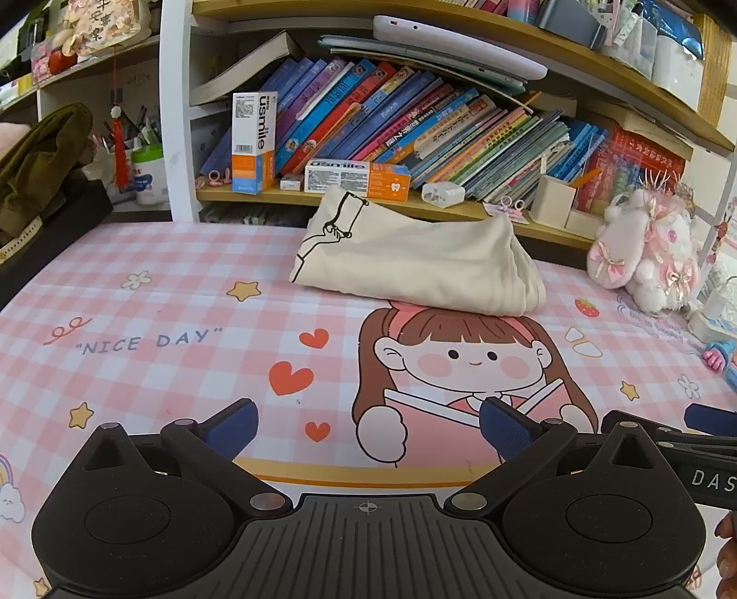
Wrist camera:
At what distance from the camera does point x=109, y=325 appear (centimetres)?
26.4 centimeters or so.
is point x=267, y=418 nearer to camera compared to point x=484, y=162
yep
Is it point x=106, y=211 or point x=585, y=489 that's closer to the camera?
Point x=585, y=489 is nearer the lens.
